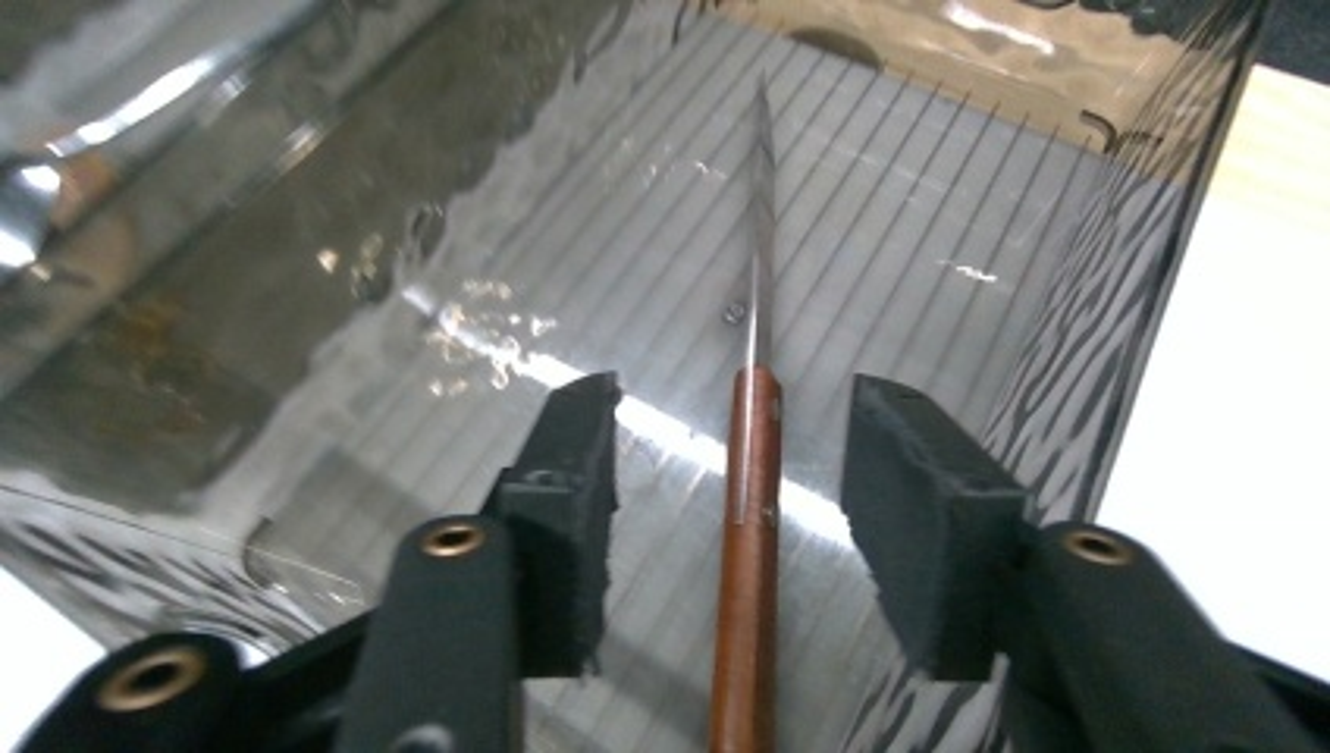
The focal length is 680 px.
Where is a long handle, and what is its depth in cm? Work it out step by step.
Position in the image: (744, 622)
Endpoints: (724, 558), (777, 559)
Apparent size = √((777 − 724)² + (559 − 558)²) = 53 px
Physical size ≈ 1.3 cm
Distance from the camera = focal length × physical size / apparent size = 680 × 1.3 / 53 = 16.7 cm
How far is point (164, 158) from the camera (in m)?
0.13
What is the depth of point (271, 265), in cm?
13.8
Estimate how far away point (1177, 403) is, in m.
0.18
